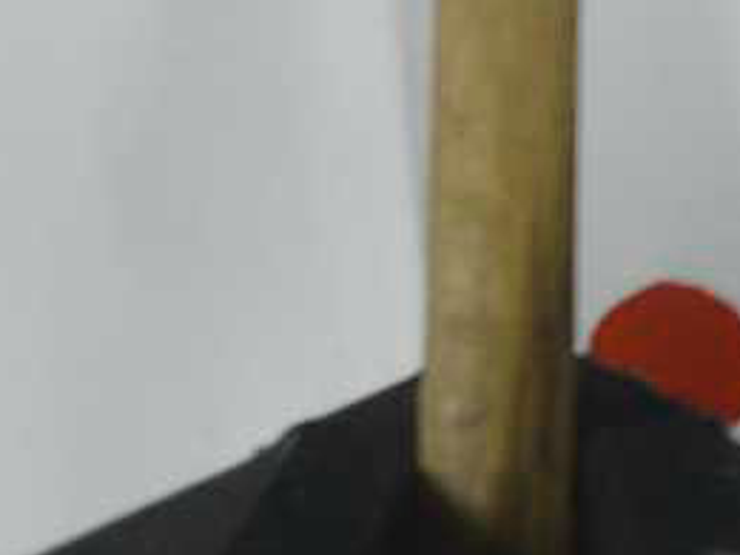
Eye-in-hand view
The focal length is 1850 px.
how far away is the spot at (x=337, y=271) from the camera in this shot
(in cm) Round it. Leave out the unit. 25
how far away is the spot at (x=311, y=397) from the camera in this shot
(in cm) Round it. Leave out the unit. 25
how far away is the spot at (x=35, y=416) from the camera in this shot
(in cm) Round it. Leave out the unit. 25
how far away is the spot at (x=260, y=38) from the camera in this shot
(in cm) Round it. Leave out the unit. 26
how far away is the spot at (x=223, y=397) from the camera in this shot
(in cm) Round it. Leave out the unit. 25
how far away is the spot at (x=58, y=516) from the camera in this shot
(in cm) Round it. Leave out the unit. 25
